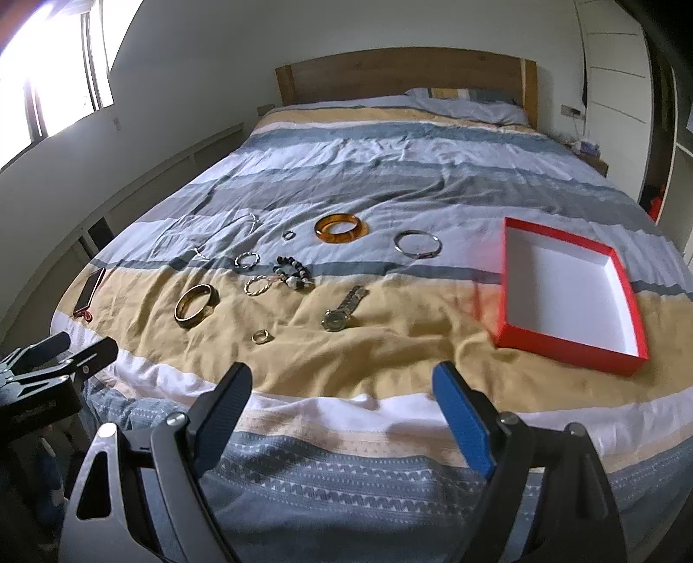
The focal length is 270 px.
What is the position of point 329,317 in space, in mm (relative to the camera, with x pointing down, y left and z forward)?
(28, 14, 285)

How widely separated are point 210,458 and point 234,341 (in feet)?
0.732

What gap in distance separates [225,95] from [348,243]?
6.854 ft

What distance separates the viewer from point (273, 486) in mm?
146

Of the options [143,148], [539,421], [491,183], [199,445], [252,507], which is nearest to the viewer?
[199,445]

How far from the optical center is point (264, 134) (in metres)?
1.234

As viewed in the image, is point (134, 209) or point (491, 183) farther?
point (134, 209)

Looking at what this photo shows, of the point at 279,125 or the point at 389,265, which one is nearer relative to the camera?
the point at 389,265

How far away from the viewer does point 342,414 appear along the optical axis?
7.52 inches

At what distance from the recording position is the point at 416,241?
1.239ft

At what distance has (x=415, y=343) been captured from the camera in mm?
247

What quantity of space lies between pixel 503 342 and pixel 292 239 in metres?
0.341

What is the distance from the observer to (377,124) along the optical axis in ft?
3.571

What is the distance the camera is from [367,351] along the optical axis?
0.244 meters

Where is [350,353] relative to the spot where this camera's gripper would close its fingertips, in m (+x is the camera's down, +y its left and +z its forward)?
(0.021, -0.006, 0.115)

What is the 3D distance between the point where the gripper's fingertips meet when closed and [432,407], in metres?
0.104

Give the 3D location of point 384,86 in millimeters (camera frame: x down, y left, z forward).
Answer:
(-1370, -276, 1374)

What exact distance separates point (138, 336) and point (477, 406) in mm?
438

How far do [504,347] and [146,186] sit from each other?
175.1 cm

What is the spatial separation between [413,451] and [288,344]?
0.511 ft

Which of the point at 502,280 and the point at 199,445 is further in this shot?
the point at 502,280

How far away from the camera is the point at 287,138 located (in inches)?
44.11

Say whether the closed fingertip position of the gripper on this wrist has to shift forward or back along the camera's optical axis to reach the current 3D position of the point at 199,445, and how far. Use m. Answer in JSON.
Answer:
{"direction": "back", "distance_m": 0.066}

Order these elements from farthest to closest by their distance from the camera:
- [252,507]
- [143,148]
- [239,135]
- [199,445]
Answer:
[239,135] > [143,148] > [252,507] > [199,445]

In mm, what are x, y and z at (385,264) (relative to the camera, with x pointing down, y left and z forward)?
(-36, -56, 344)

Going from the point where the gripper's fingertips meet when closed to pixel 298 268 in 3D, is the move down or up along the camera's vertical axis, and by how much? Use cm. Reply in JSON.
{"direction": "up", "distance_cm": 6.8}

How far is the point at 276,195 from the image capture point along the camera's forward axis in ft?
1.883
